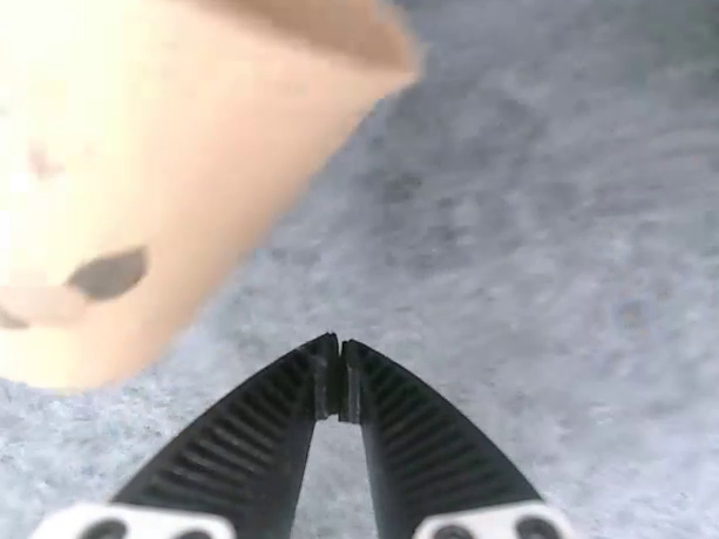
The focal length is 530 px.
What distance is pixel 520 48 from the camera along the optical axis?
0.370 ft

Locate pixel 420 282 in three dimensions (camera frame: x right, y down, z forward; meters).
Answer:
(0.016, 0.004, 0.142)

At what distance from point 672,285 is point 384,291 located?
0.08 metres

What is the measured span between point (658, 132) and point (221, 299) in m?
0.12

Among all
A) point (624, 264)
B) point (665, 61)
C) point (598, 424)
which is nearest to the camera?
point (665, 61)

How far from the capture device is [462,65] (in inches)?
4.54

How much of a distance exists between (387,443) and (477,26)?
8.7cm

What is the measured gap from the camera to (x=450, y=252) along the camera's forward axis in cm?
13.7

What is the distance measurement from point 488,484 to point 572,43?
0.09 metres

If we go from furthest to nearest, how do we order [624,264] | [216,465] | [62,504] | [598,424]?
[62,504], [598,424], [624,264], [216,465]

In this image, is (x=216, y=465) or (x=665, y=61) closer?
(x=216, y=465)

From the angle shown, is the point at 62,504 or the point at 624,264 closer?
the point at 624,264

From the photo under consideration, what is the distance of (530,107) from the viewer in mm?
118

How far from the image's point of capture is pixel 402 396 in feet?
0.36

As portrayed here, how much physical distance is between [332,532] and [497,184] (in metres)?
0.14

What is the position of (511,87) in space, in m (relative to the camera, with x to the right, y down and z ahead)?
(0.034, -0.041, 0.117)

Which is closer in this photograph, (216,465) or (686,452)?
(216,465)

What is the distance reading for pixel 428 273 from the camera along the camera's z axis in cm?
14.0

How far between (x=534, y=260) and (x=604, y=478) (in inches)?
3.44

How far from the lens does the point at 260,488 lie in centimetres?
8.7

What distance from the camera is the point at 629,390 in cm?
15.4

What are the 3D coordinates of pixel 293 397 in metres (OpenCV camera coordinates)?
(-0.013, 0.026, 0.108)

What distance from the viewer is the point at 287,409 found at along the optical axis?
10.5 centimetres
